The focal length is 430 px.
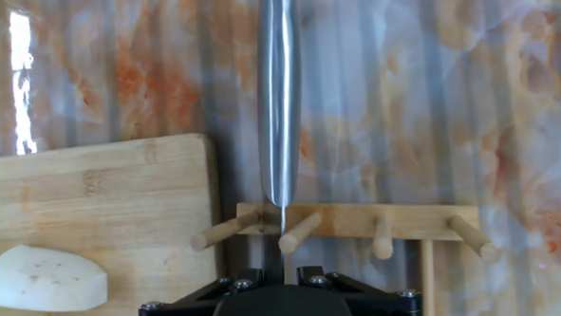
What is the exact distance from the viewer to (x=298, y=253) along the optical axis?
30.3 centimetres

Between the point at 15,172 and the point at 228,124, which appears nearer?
the point at 228,124

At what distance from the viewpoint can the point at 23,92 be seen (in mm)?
363

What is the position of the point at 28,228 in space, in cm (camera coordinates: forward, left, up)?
(33.5, 19.6, -5.5)

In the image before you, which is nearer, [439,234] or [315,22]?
[439,234]

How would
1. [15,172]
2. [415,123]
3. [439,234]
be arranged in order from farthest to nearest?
[15,172]
[415,123]
[439,234]

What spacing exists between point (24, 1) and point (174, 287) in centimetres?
27.2

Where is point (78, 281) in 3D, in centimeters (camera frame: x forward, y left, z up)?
(30.0, 14.1, -8.6)

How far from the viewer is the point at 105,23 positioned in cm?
34.7

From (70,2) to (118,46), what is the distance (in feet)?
0.194

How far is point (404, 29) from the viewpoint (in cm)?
29.2

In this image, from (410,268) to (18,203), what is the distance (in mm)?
299

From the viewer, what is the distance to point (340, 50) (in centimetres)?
30.2

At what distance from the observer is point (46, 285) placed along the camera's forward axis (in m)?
0.295

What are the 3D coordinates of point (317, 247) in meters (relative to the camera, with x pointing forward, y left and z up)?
(0.301, -0.026, -0.063)

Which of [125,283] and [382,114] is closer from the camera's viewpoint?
[382,114]

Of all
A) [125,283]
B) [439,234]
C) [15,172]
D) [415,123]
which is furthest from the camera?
[15,172]

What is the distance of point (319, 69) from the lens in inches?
12.01

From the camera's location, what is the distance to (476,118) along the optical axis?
28.0 centimetres

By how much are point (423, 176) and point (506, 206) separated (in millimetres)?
54

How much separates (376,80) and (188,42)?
14.5 cm

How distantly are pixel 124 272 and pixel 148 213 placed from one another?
4.7 centimetres

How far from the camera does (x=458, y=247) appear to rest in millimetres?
279
